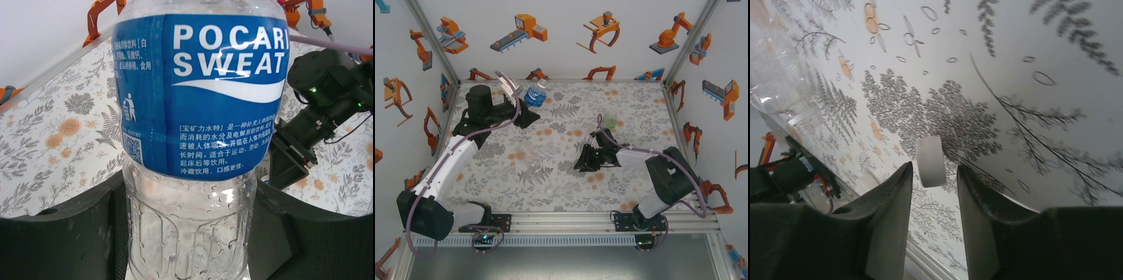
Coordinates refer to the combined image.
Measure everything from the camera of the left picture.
1. Measure the blue-labelled bottle at (198, 93) to pixel (145, 174), straight line. [centimetres] Tell me briefly.
About 4.2cm, straight-line.
2. farther from camera: pixel (145, 174) or the blue-labelled bottle at (198, 93)? Tell me briefly.
It would be pixel (145, 174).
3. Depth reading at pixel (243, 147)? [centimetres] Tell me briefly.
I'd say 7.0cm.
4. How far from the camera would you say pixel (262, 136) is? [centimetres] Tell me briefly.
Looks like 7.4cm.
5. How far back from the lens is pixel (162, 78)? [centimetres] Tell me briefly.
I'd say 6.1cm.
6. Given 4.3cm, is pixel (272, 200) nearer the camera than that?
Nope
